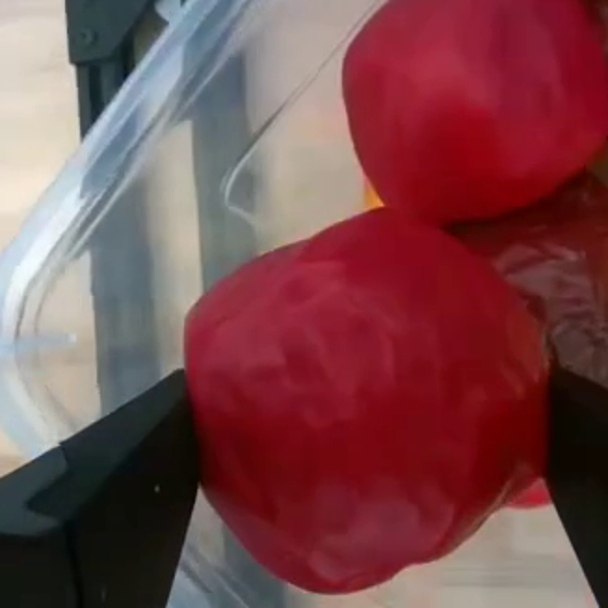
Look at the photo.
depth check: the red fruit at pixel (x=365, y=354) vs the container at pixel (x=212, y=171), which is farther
the container
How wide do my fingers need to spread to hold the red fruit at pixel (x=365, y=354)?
6.0 cm
